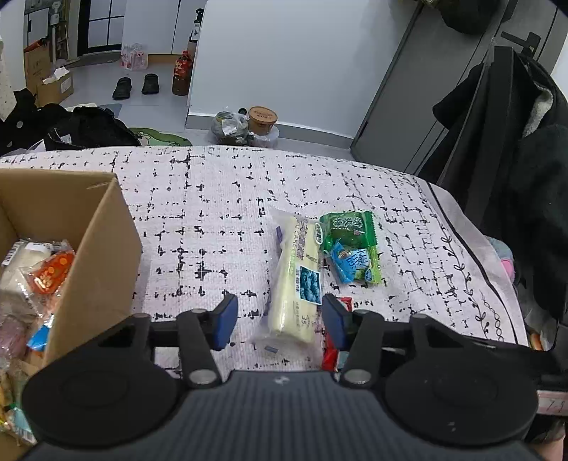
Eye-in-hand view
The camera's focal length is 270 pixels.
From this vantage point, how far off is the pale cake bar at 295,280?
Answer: ~8.0 in
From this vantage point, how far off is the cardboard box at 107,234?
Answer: ~5.3 in
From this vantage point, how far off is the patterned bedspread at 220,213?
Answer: ~10.7 in
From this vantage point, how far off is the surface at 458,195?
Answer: ~15.3 in
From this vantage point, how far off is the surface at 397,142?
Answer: ~43.0 in
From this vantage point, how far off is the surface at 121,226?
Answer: ~6.1 in
